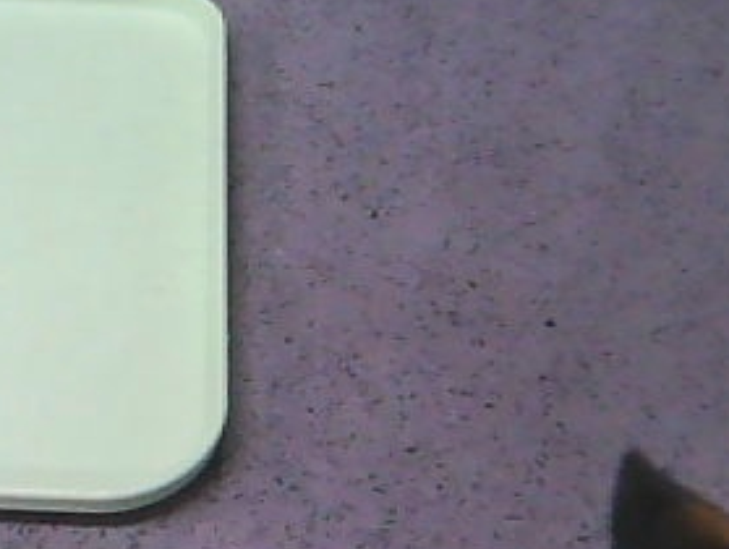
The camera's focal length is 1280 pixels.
**Please identify which of the surface at (171, 281) and the surface at (220, 35) is nearest the camera.**
The surface at (171, 281)

**what is distance of the surface at (380, 108) to the camera**
Roughly 48.1 cm

**Range to the surface at (411, 328)?**
Roughly 39.8 cm

**What is the true 3D distance from the surface at (411, 328) to the surface at (380, 108)?**
Roughly 11.4 cm

